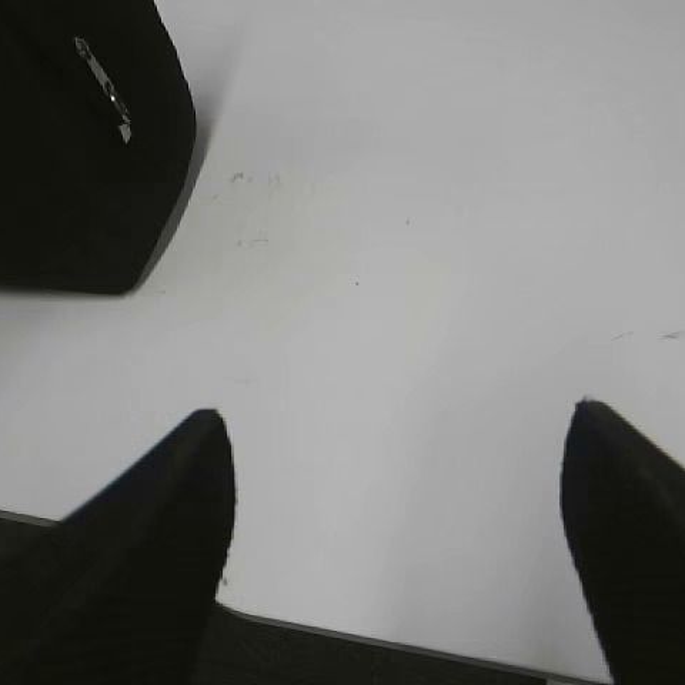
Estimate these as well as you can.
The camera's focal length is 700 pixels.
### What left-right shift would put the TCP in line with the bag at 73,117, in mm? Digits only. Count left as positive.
+151

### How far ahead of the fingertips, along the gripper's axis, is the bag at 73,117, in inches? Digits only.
9.8

